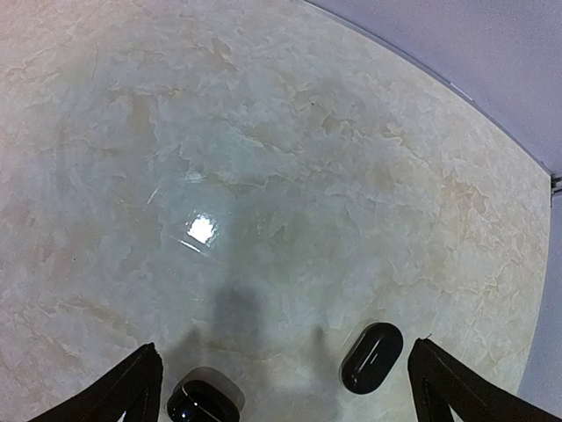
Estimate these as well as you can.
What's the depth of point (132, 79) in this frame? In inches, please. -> 9.4 in
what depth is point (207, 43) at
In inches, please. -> 10.3 in
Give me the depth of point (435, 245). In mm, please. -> 273 mm
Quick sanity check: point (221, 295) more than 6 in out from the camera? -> Yes
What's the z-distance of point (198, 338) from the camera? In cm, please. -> 21.1 cm
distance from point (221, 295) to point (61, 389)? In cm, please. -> 17.1 cm
